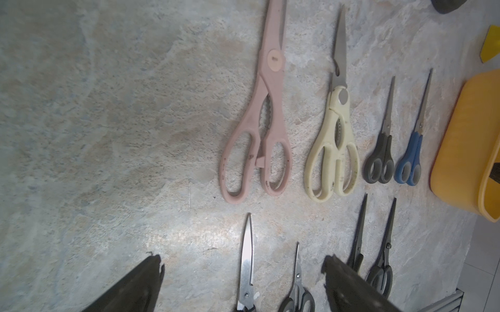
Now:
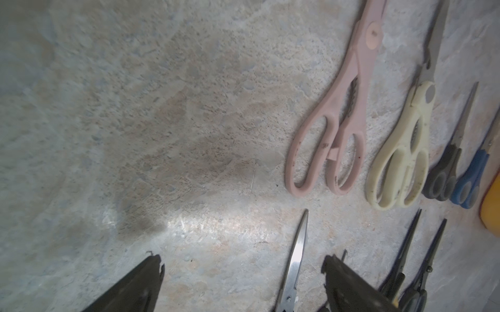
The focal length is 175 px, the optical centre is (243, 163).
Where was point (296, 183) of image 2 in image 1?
[232, 192]
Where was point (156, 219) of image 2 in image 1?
[102, 245]
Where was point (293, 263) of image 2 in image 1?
[244, 262]
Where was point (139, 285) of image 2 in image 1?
on the gripper
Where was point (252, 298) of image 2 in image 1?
[211, 300]
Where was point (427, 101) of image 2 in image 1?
[342, 103]
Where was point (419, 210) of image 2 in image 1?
[365, 194]
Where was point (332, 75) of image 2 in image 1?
[247, 96]
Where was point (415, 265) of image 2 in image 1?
[375, 244]
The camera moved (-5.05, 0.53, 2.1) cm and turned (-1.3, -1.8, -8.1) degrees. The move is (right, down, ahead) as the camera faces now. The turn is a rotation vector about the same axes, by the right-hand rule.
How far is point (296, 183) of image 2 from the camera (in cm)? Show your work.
Same point in image 1: (232, 192)
Lens distortion: small
Corrected for the turn = (232, 192) rotated by (1.3, 1.8, 8.1) degrees = (234, 186)
Parallax in x = 234 − 296 = -62 px
Pixels from centre = 234 − 243 = -9 px
Depth = (focal length × move right − pixels from centre × move ahead) ÷ parallax = (175 × (-5.05) − (-9) × 2.1) ÷ (-62) = (-883.75 − (-18.9)) ÷ (-62) = -864.85 ÷ (-62) = 13.9 cm
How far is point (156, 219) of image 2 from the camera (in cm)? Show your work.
Same point in image 1: (102, 245)
Lens distortion: small, but non-square pixels can throw off triangulation
Depth ≈ 11.0 cm
